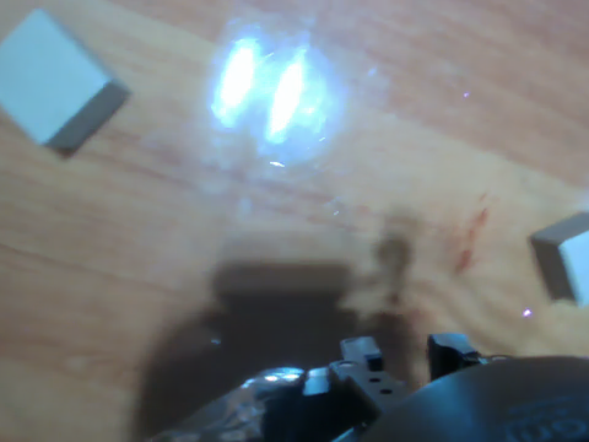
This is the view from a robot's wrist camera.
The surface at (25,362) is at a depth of 41.5 centimetres.
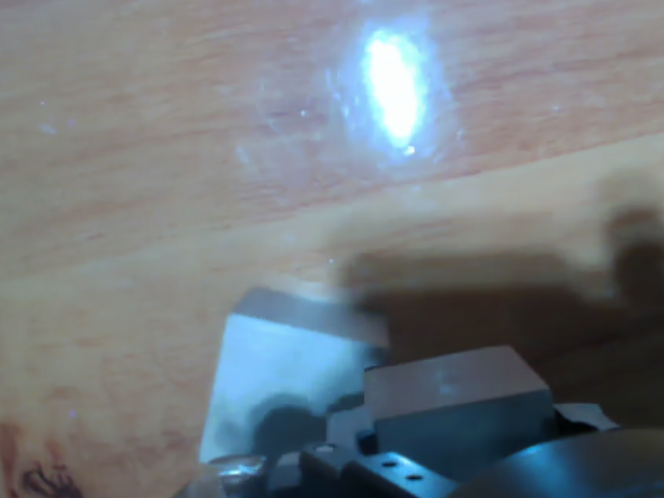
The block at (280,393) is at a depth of 25.5 centimetres.
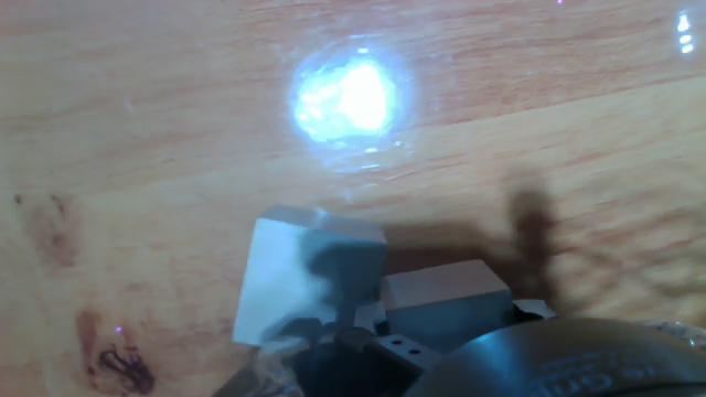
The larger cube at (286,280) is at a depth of 22.1 centimetres.
